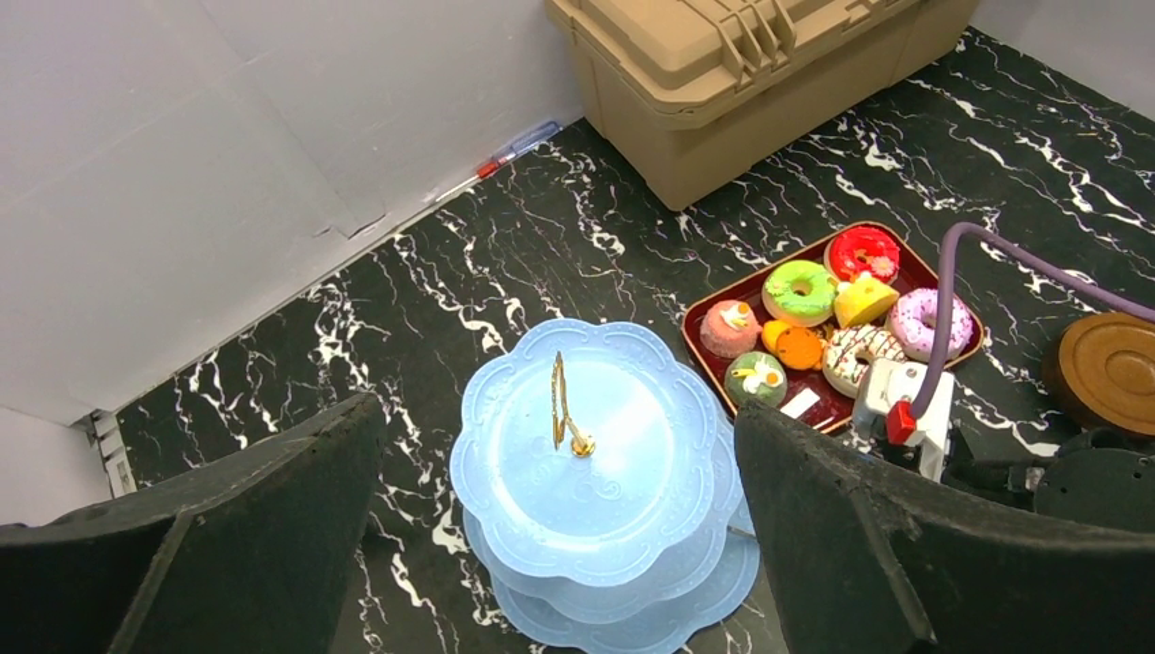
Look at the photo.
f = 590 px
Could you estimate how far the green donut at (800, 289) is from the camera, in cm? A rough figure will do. 58 centimetres
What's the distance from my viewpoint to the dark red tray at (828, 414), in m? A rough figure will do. 0.54 metres
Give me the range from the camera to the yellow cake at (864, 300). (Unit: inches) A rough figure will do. 21 inches
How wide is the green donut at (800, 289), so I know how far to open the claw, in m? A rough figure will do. 0.06 metres
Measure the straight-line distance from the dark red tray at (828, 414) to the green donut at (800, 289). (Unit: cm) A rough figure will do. 12 centimetres
